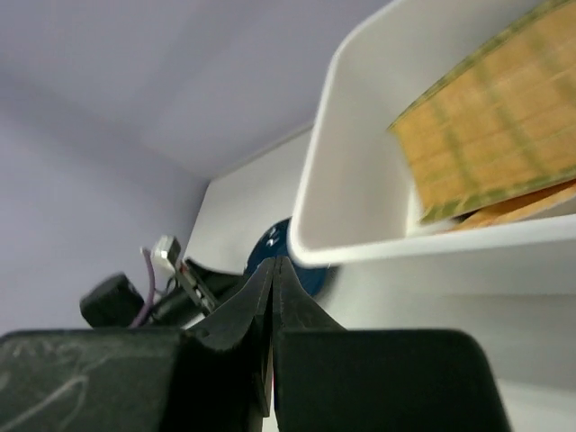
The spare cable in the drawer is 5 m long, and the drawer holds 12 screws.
### Work out how far the surface at (139, 364) is from the camera's viewpoint. A rough figure will do.
Approximately 3cm

### For this image, is the surface at (78, 31) less than 36cm away from the camera?
No

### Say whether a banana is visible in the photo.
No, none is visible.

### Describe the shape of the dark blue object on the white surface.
Round, partly hidden from view.

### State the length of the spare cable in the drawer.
The spare cable in the drawer is 5 m long.

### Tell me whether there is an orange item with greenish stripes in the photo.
Yes, an orange item with greenish stripes is in view.

